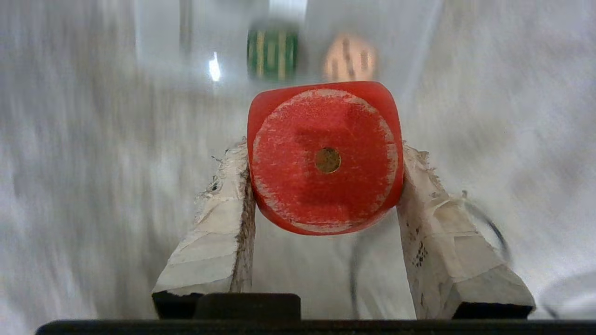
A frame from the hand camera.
Can you estimate how wide the dark green die actually is, in centimetres? Number only.
5.2
Estimate depth: the dark green die. Report lengths in centimetres. Number only.
31.1
